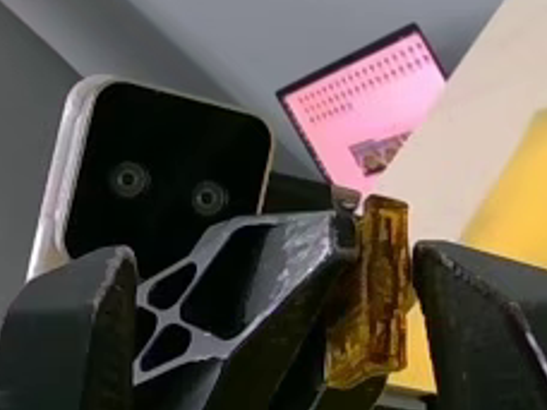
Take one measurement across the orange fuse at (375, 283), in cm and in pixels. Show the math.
Actual size ≈ 1.9 cm
Endpoints: (364, 380), (386, 197)
Size in the image = √((386 − 364)² + (380 − 197)²) = 184 px
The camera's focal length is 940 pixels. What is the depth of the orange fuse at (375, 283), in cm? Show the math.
Distance from the camera = focal length × actual size / size in the image = 940 × 1.9 / 184 = 9.7 cm
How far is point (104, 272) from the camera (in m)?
0.09
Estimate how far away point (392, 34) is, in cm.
89.4
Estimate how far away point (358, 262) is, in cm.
9.6
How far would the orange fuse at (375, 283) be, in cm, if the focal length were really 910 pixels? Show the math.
Distance from the camera = focal length × actual size / size in the image = 910 × 1.9 / 184 = 9.4 cm
